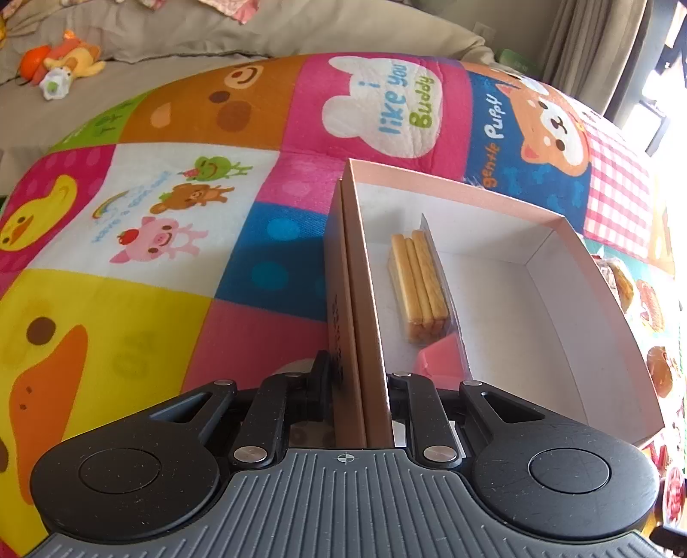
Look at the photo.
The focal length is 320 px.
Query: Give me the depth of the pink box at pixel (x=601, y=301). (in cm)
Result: 17 centimetres
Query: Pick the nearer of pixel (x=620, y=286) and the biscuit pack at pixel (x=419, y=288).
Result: The biscuit pack at pixel (x=419, y=288)
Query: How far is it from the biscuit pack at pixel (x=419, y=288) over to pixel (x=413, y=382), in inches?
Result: 3 inches
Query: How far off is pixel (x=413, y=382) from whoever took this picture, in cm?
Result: 9 centimetres
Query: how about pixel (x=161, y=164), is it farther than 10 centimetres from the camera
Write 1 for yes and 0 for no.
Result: 1
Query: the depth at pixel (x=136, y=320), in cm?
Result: 16 centimetres
